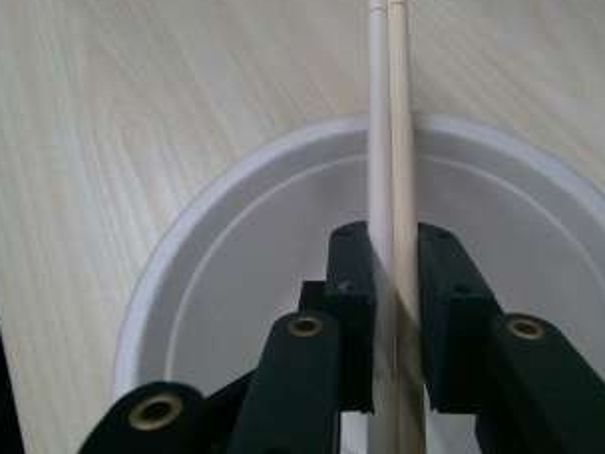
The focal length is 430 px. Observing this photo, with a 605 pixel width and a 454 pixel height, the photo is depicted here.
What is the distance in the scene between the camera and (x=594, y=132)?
0.154m

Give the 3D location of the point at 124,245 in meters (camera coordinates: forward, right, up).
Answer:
(0.172, -0.067, -0.007)

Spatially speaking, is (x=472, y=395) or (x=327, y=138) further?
(x=327, y=138)

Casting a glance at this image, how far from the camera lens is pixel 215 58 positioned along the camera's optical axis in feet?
0.660

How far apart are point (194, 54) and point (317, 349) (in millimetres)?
179

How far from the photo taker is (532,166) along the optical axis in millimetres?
108

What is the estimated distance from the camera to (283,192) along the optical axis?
0.127 metres

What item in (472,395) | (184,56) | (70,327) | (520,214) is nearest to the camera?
(472,395)

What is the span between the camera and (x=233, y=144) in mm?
181

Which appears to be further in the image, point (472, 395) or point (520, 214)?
point (520, 214)

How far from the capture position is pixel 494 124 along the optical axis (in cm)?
16.3

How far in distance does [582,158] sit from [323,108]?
103 millimetres

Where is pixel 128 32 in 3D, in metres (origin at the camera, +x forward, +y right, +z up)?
(0.217, -0.083, 0.094)

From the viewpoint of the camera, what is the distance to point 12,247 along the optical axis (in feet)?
0.593

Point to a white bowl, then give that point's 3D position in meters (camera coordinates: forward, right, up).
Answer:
(253,245), at (0.130, -0.014, -0.006)

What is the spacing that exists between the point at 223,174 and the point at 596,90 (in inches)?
5.87

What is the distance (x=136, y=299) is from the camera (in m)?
0.116

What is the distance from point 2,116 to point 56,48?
4.1 centimetres
